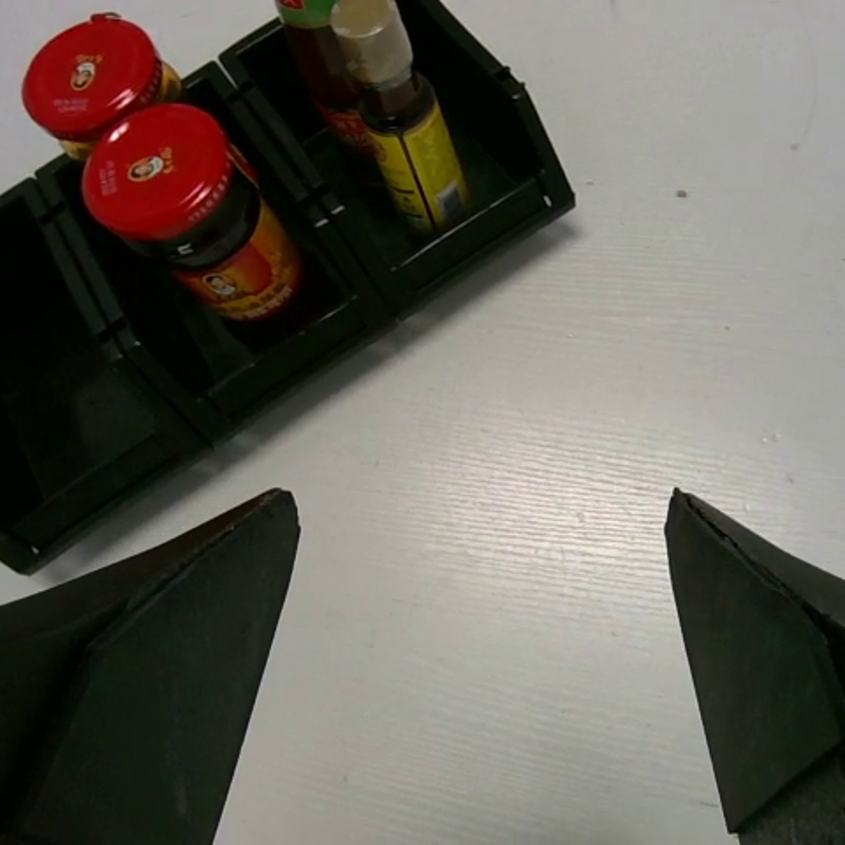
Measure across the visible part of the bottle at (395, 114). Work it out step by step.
Real size ≈ 3.6 cm
Endpoints: (366, 125), (437, 100)
Size in pixels = √((437 − 366)² + (125 − 100)²) = 75 px
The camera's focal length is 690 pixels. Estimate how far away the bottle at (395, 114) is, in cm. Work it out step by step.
Depth = focal length × real size ÷ size in pixels = 690 × 3.6 ÷ 75 = 33.1 cm
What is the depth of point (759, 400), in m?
0.364
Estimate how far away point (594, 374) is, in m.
0.382
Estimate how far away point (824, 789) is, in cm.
7.6
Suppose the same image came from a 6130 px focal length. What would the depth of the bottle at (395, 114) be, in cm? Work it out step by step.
Depth = focal length × real size ÷ size in pixels = 6130 × 3.6 ÷ 75 = 294.2 cm
